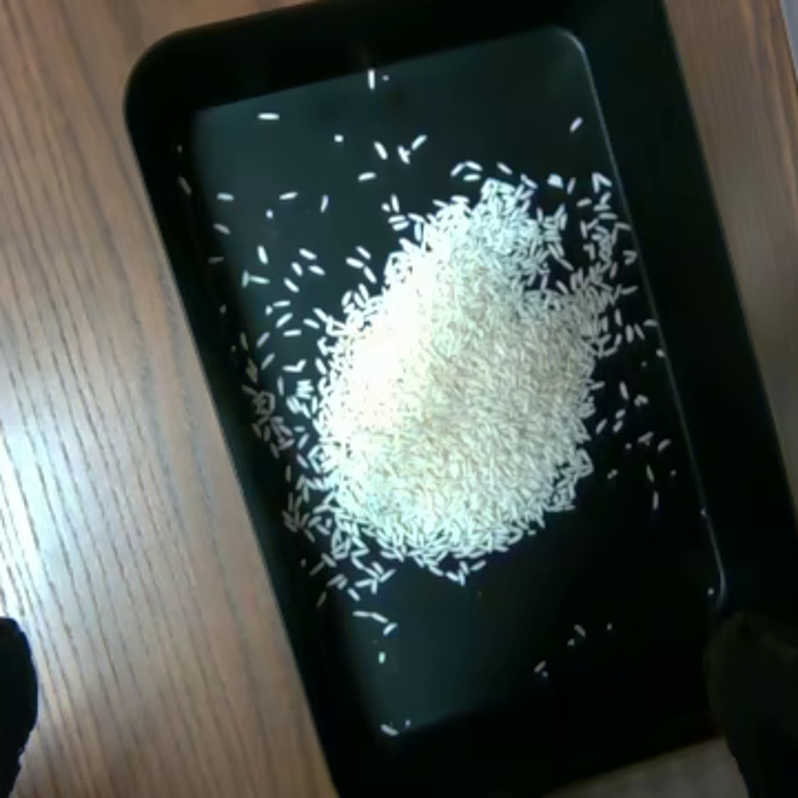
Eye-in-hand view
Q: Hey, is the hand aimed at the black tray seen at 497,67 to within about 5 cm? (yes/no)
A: No
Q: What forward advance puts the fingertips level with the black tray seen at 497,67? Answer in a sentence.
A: The fingertips would draw level with the black tray seen at 497,67 after a forward move of 23.4 cm.
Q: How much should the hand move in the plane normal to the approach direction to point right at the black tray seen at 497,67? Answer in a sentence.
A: The in-plane displacement from the gripper axis to the black tray seen at 497,67 amounts to 5.0 cm to the right and 6.6 cm up.
